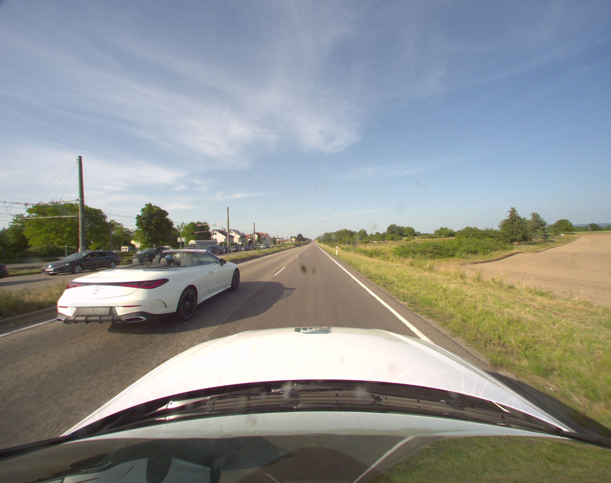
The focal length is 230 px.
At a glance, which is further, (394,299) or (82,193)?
(82,193)

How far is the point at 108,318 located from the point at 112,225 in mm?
59310

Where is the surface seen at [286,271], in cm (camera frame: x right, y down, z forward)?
(-132, 175, 1296)

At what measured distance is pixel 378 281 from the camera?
9.18 m

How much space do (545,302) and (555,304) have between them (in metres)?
0.20

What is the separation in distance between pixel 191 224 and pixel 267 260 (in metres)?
53.1

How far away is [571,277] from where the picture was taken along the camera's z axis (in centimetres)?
1264

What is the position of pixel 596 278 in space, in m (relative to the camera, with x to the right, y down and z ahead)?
(15.28, 2.00, 12.21)

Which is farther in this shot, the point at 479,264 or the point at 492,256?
the point at 492,256

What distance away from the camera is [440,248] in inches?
953

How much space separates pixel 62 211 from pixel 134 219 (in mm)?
17716

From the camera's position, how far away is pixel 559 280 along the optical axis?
39.0 ft

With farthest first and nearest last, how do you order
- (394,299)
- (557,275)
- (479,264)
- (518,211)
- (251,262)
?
(518,211) → (479,264) → (251,262) → (557,275) → (394,299)

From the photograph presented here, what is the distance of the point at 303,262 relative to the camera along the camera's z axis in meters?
18.9

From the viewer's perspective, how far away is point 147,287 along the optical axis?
11.6 ft

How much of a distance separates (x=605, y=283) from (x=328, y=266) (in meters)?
13.4

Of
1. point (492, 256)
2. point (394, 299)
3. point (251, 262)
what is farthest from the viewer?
point (492, 256)

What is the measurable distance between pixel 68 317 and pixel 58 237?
46950mm

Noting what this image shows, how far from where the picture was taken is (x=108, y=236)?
40726mm

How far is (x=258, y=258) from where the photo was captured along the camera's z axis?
23634 mm

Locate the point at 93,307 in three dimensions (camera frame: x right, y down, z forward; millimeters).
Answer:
(-2733, 845, 2892)

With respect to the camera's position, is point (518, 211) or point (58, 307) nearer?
point (58, 307)

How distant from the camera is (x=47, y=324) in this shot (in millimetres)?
2564
